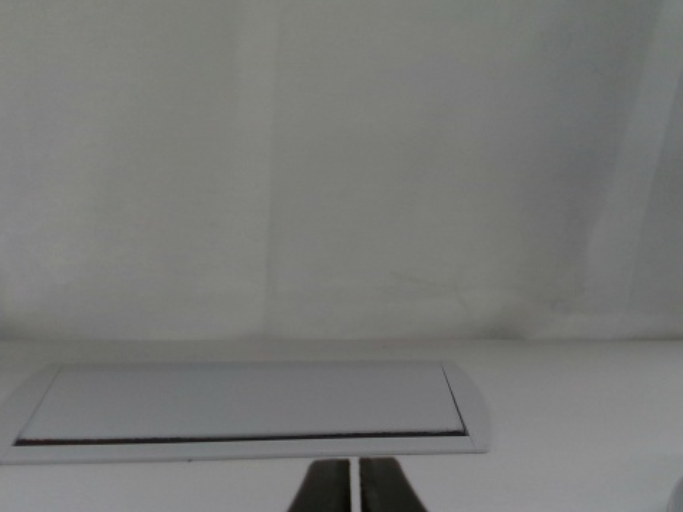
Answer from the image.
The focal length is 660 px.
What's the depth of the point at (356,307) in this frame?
58.7 centimeters

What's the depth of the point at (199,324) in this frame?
58.6 centimeters

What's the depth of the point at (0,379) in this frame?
52.4 centimeters

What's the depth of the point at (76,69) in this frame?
49.4 centimeters

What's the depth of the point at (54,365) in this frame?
54.3 centimeters

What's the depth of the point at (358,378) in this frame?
52.9 centimeters

